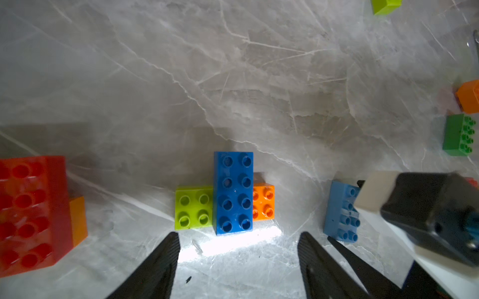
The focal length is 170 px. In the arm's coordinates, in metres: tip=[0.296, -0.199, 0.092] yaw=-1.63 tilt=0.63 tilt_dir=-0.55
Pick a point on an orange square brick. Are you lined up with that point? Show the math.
Orange square brick: pixel (263, 202)
Spot straight below the gripper: (222, 218)
Error right in the picture ≈ 0.046 m
Error up in the picture ≈ 0.004 m
Picture right, in the arm's axes = (cos(yaw), sin(yaw)) = (cos(-1.63), sin(-1.63)) = (-0.059, -0.998)
Picture up, in the arm's axes = (-sin(yaw), cos(yaw)) = (0.998, -0.059)
Move = error right * picture right + error up * picture up = 0.046 * (-0.059, -0.998) + 0.004 * (0.998, -0.059) = (0.001, -0.046) m
Goal = tip + move = (0.296, -0.199) + (0.001, -0.046) = (0.297, -0.245) m
Length of the move = sqrt(0.001^2 + (-0.046)^2) = 0.046 m
Lined up (within 0.02 m)? 0.046 >= 0.02, so no
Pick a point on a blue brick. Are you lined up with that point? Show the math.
Blue brick: pixel (233, 193)
Spot straight below the gripper: (222, 218)
Error right in the picture ≈ 0.010 m
Error up in the picture ≈ 0.018 m
Picture right, in the arm's axes = (cos(yaw), sin(yaw)) = (cos(-1.63), sin(-1.63)) = (-0.059, -0.998)
Picture up, in the arm's axes = (-sin(yaw), cos(yaw)) = (0.998, -0.059)
Move = error right * picture right + error up * picture up = 0.010 * (-0.059, -0.998) + 0.018 * (0.998, -0.059) = (0.017, -0.011) m
Goal = tip + move = (0.296, -0.199) + (0.017, -0.011) = (0.313, -0.210) m
Length of the move = sqrt(0.017^2 + (-0.011)^2) = 0.02025 m
Lined up (within 0.02 m)? 0.02025 >= 0.02, so no
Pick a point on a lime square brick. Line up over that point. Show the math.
Lime square brick: pixel (193, 207)
Spot straight below the gripper: (222, 218)
Error right in the picture ≈ -0.020 m
Error up in the picture ≈ 0.005 m
Picture right, in the arm's axes = (cos(yaw), sin(yaw)) = (cos(-1.63), sin(-1.63)) = (-0.059, -0.998)
Picture up, in the arm's axes = (-sin(yaw), cos(yaw)) = (0.998, -0.059)
Move = error right * picture right + error up * picture up = -0.020 * (-0.059, -0.998) + 0.005 * (0.998, -0.059) = (0.006, 0.020) m
Goal = tip + move = (0.296, -0.199) + (0.006, 0.020) = (0.302, -0.179) m
Length of the move = sqrt(0.006^2 + 0.020^2) = 0.021 m
Already lined up (within 0.02 m)? 0.021 >= 0.02, so no
